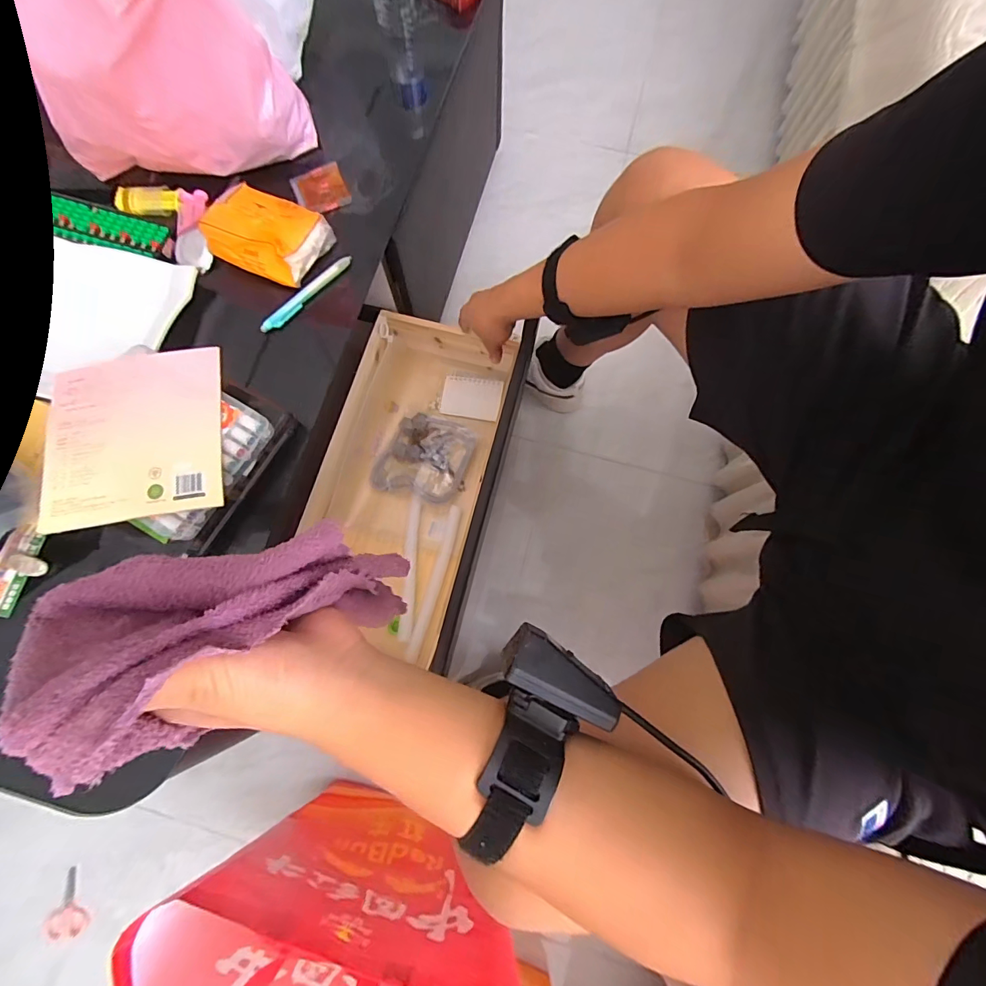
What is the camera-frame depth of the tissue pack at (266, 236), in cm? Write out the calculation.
Edges: (205, 212), (321, 257)
True size across the view ≈ 15.0 cm
Size in pixels = sqrt((321 - 205)^2 + (257 - 212)^2) = 124 px
Focal length ≈ 440 px
Distance = focal length * true size / size in pixels = 440 * 15.0 / 124 = 53.2 cm
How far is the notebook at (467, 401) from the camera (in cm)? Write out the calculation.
Edges: (441, 392), (501, 402)
True size across the view ≈ 10.6 cm
Size in pixels = sqrt((501 - 441)^2 + (402 - 392)^2) = 61 px
Distance = focal length * true size / size in pixels = 440 * 10.6 / 61 = 76.5 cm
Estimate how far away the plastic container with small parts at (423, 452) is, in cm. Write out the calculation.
Edges: (441, 416), (413, 494)
True size across the view ≈ 13.7 cm
Size in pixels = sqrt((441 - 413)^2 + (494 - 416)^2) = 83 px
Distance = focal length * true size / size in pixels = 440 * 13.7 / 83 = 72.6 cm
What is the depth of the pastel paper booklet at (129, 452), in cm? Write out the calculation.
Edges: (44, 440), (222, 440)
True size across the view ≈ 17.4 cm
Size in pixels = 222 - 44 = 178 px
Distance = focal length * true size / size in pixels = 440 * 17.4 / 178 = 43.0 cm
